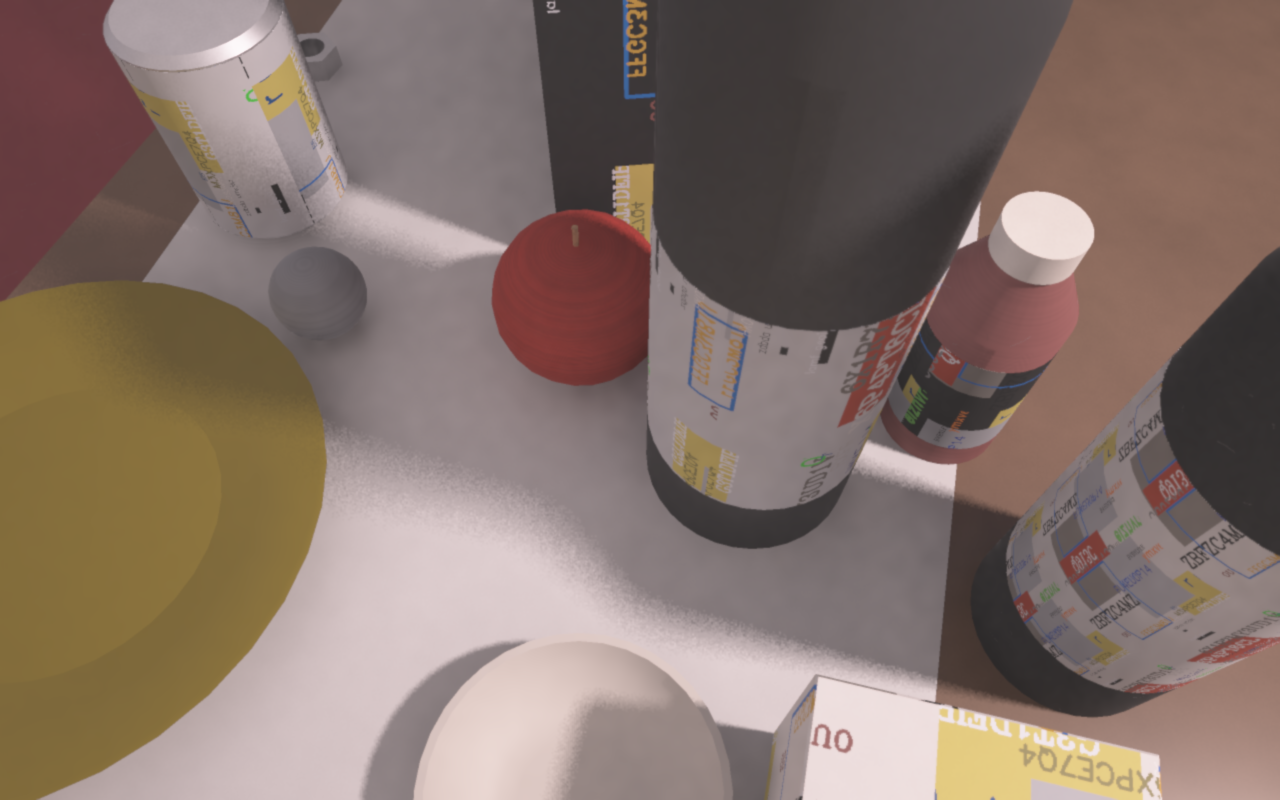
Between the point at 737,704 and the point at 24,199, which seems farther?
the point at 24,199

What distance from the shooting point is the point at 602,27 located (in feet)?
1.08

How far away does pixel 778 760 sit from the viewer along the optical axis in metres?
0.30

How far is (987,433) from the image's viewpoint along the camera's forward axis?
1.198ft

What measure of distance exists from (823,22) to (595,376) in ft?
0.74

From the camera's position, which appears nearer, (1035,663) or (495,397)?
(1035,663)

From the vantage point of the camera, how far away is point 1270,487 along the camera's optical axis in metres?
0.20

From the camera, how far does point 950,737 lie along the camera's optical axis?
243mm

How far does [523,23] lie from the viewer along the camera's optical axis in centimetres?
54.1

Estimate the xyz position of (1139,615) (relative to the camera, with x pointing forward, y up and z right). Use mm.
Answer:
(257, -63, 145)

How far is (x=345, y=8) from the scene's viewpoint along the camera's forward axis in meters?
0.55

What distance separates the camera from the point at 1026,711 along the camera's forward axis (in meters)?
0.33

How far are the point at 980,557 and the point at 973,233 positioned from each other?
17.9 centimetres

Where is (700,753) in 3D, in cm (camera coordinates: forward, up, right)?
(30.8, -12.3, 2.1)

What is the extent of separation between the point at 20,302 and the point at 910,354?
397 millimetres

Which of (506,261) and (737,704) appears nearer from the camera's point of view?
(737,704)

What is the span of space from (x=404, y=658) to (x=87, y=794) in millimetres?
117
